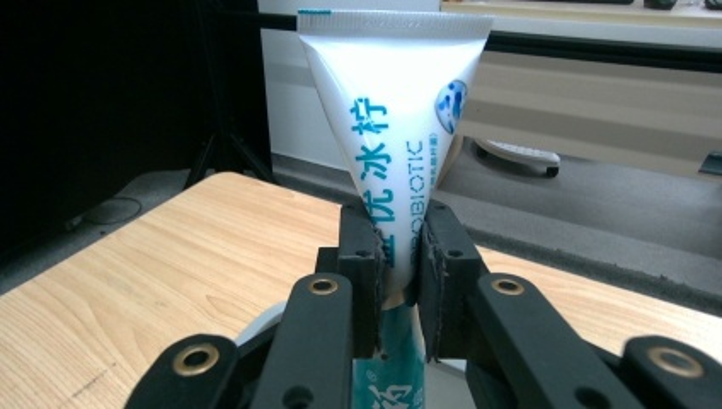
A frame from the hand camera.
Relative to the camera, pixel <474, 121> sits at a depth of 1322 millimetres.
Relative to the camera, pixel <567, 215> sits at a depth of 1521 millimetres.
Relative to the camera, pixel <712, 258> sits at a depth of 1305 millimetres.
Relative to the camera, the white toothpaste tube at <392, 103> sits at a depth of 83 millimetres.
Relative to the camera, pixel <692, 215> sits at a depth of 1526 millimetres.
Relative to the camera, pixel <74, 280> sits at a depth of 341 millimetres.
